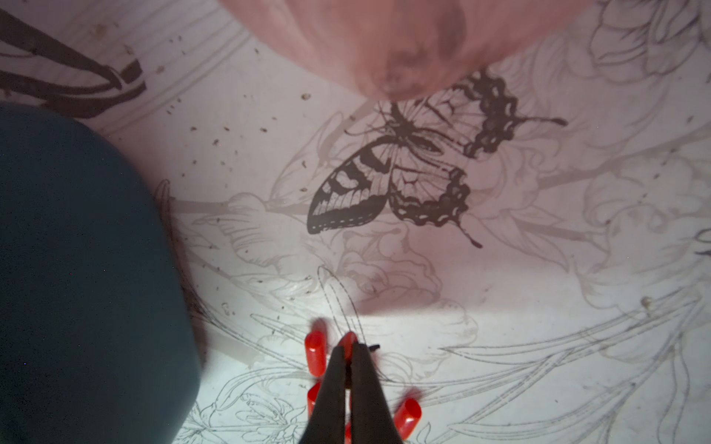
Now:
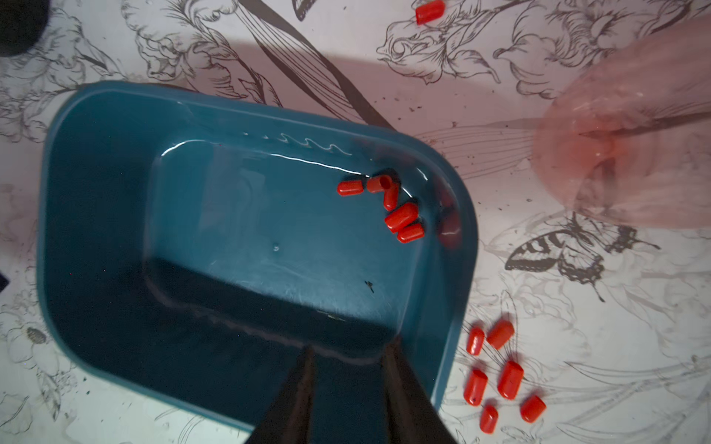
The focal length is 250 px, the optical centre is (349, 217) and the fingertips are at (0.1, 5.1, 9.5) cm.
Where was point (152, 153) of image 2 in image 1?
out of view
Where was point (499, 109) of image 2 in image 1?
out of view
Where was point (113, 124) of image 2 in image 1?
out of view
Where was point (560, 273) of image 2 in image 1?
[398, 217]
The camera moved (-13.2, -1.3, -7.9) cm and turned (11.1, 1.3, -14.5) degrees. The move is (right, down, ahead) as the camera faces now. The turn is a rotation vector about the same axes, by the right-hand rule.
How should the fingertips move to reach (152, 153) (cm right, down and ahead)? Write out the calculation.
In image 1: out of view, so can't triangulate
Depth ≈ 19.4 cm
Right of the camera ≈ -15.3 cm
Down from the camera ≈ -4.6 cm
Offset = (right, down, depth) − fingertips = (-15.3, -4.6, 19.4) − (0.1, 5.1, 9.5) = (-15.4, -9.7, 9.9) cm
Between the fingers? no
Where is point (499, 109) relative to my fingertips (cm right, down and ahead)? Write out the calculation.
In image 1: out of view, so can't triangulate
Depth ≈ 16.9 cm
Right of the camera ≈ 10.2 cm
Down from the camera ≈ -6.8 cm
Offset = (right, down, depth) − fingertips = (10.2, -6.8, 16.9) − (0.1, 5.1, 9.5) = (10.1, -11.9, 7.4) cm
Between the fingers? no
